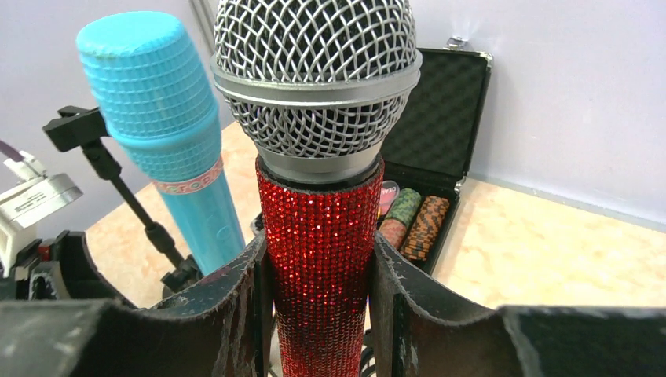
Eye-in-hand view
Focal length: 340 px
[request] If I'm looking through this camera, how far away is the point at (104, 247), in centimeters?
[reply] 63.8
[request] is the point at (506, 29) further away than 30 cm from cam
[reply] yes
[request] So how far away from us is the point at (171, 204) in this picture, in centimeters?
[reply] 17.0
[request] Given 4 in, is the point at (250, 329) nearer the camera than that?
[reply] yes
